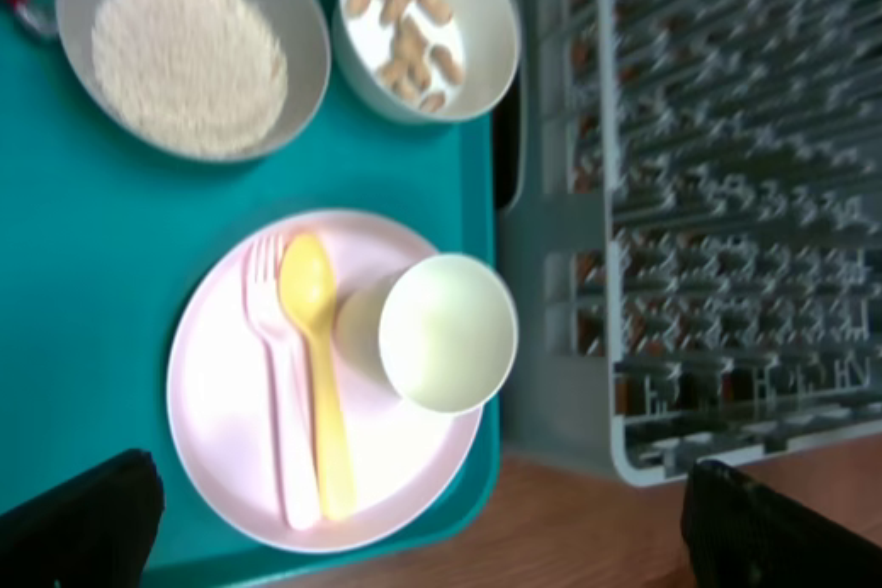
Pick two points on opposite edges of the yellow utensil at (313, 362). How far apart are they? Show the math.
Real span ≈ 16.0 cm
Endpoints: (302, 235), (328, 519)
Apparent span = √((328 − 302)² + (519 − 235)²) = 285 px
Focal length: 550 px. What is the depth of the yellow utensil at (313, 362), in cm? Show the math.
Depth = focal length × real span / apparent span = 550 × 16.0 / 285 = 30.9 cm
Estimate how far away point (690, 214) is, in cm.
46.1
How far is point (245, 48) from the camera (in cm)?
30.0
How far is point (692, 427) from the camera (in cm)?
42.6
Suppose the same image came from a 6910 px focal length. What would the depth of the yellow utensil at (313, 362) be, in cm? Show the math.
Depth = focal length × real span / apparent span = 6910 × 16.0 / 285 = 387.9 cm
